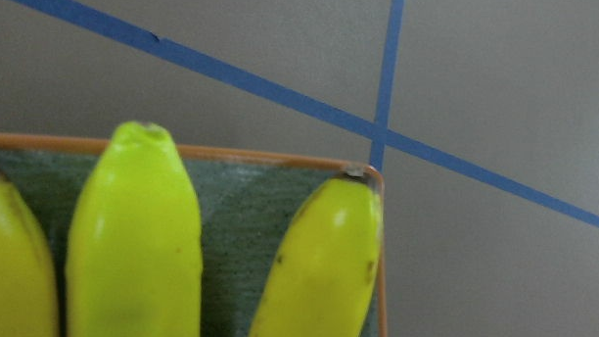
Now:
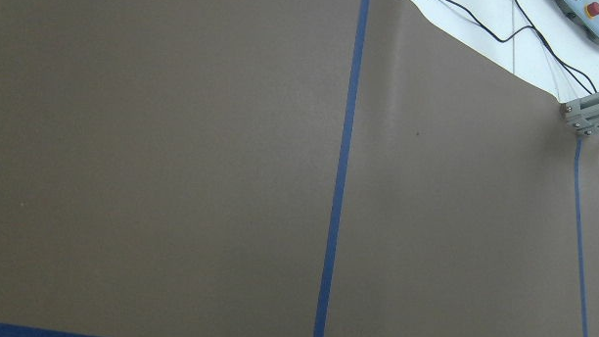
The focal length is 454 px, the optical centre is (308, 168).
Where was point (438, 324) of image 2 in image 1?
[522, 119]
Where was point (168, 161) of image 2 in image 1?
out of view
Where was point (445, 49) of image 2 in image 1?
out of view
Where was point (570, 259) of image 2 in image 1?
out of view
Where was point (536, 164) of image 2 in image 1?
out of view
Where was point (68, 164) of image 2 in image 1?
out of view
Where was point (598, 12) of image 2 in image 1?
out of view
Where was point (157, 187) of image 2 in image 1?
out of view
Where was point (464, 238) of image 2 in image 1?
[549, 28]
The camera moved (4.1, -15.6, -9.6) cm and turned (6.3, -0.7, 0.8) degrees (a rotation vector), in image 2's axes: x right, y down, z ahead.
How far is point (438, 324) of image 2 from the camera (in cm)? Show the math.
In image 1: (522, 119)
Lens distortion: small
Without the rotation = (522, 119) rotated by (-6.3, 0.7, -0.8) degrees = (527, 166)
Disparity in y = 166 - 324 = -158 px
Pixels from centre = 166 - 168 = -2 px
Depth = (focal length · move down - pixels from centre · move ahead) / disparity = (454 · (-15.6) - (-2) · (-9.6)) / (-158) = (-7082.4 - 19.2) / (-158) = -7101.6 / (-158) = 44.9 cm
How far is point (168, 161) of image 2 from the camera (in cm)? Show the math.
In image 1: out of view, so can't triangulate
Depth by eye ≈ 34.3 cm
